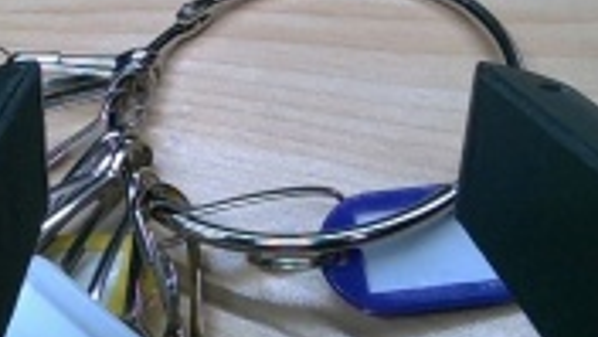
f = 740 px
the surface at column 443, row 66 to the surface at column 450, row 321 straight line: 6 centimetres
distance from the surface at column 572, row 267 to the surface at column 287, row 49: 10 centimetres
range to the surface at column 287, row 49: 18 centimetres
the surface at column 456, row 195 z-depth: 13 centimetres
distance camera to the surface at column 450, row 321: 13 centimetres
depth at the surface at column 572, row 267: 8 centimetres
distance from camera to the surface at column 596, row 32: 17 centimetres
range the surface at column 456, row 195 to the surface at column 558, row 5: 7 centimetres
